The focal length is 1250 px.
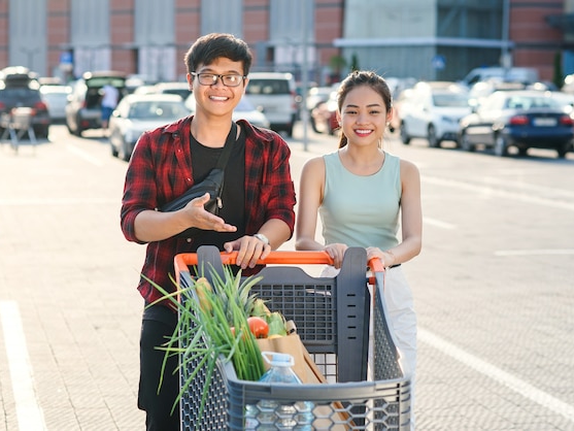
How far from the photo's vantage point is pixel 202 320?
10.3 feet

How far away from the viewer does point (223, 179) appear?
414 cm

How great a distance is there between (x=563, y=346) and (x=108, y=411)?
314cm

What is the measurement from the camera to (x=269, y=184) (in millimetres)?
4282

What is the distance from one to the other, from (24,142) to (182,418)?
1243 inches

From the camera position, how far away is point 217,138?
4205mm

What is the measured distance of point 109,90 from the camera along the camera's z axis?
36.4 metres

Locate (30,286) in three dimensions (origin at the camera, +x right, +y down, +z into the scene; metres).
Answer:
(-2.10, 0.58, 10.27)

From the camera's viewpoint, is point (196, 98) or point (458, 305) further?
point (458, 305)

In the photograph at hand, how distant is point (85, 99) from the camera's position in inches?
1520

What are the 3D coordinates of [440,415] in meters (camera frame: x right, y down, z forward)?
(0.77, 1.00, 6.25)

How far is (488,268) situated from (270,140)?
295 inches

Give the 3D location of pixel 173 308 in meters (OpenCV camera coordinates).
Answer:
(-0.38, 0.31, 4.19)

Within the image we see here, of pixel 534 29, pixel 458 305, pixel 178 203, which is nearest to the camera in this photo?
pixel 178 203

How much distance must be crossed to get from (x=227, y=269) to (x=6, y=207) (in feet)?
44.1

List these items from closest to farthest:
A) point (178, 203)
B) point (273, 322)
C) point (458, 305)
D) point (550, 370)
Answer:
point (273, 322), point (178, 203), point (550, 370), point (458, 305)

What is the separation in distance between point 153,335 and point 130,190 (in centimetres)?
49

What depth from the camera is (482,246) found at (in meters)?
13.1

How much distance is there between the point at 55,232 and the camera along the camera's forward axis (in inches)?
554

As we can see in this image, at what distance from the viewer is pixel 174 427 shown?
13.8 ft

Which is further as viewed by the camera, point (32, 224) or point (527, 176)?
point (527, 176)

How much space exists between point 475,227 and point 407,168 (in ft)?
34.1

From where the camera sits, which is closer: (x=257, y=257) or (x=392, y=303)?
(x=257, y=257)
